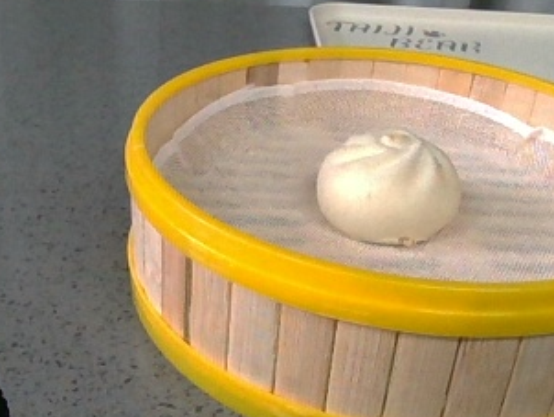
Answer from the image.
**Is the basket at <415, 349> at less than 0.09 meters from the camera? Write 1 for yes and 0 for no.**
0

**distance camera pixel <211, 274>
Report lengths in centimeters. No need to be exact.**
~23 centimeters

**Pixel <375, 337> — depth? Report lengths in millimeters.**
~211 millimeters

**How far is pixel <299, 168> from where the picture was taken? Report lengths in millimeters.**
~348 millimeters

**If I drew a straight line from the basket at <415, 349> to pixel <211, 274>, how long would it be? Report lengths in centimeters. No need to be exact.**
~7 centimeters

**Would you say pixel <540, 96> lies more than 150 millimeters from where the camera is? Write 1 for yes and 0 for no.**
1

